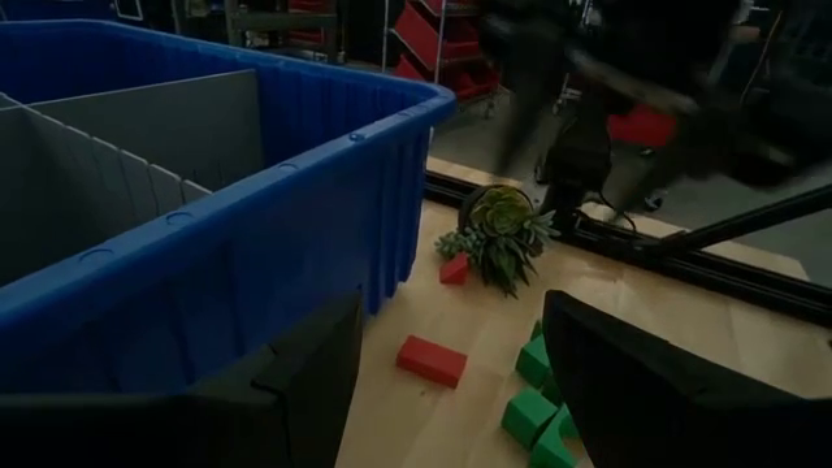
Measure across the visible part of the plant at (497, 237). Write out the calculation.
Physical span: about 10.8 cm
Edge pixels: (478, 269), (524, 195)
Span in pixels = sqrt((524 - 478)^2 + (269 - 195)^2) = 87 px
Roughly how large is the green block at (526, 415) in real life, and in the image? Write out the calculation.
Physical span: about 3.9 cm
Edge pixels: (511, 434), (542, 398)
Span in pixels = sqrt((542 - 511)^2 + (434 - 398)^2) = 48 px
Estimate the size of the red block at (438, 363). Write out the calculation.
Physical span: about 6.1 cm
Edge pixels: (399, 349), (461, 372)
Span in pixels = sqrt((461 - 399)^2 + (372 - 349)^2) = 66 px
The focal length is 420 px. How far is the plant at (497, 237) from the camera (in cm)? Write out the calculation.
Depth = focal length * physical span / span in pixels = 420 * 10.8 / 87 = 52.1 cm
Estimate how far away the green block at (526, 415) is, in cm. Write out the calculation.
Depth = focal length * physical span / span in pixels = 420 * 3.9 / 48 = 34.1 cm
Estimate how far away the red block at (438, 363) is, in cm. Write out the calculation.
Depth = focal length * physical span / span in pixels = 420 * 6.1 / 66 = 38.8 cm
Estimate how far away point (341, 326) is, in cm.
8.4
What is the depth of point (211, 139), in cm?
44.5
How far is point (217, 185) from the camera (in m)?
0.474
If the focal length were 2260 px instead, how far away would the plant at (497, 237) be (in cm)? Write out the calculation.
Depth = focal length * physical span / span in pixels = 2260 * 10.8 / 87 = 280.6 cm
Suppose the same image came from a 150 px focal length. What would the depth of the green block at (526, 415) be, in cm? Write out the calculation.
Depth = focal length * physical span / span in pixels = 150 * 3.9 / 48 = 12.2 cm
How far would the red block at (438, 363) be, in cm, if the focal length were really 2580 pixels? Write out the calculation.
Depth = focal length * physical span / span in pixels = 2580 * 6.1 / 66 = 238.5 cm
